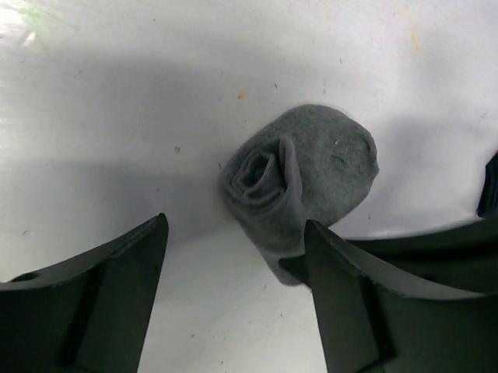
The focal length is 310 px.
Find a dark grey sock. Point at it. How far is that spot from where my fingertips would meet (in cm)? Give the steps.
Where the fingertips would meet: pixel (235, 224), depth ≈ 14.9 cm
Dark grey sock: pixel (308, 166), depth ≈ 17.1 cm
Ahead = object depth - fingertip depth = 17.1 - 14.9 = 2.2 cm
Right of the fingertips ≈ 4.0 cm
Down from the fingertips ≈ -3.0 cm
Total distance = sqrt(ahead^2 + right^2 + down^2) = sqrt(2.2^2 + 4.0^2 + (-3.0)^2) = 5.5 cm
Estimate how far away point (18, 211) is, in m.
0.127
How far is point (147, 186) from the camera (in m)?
0.151
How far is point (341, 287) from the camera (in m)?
0.094
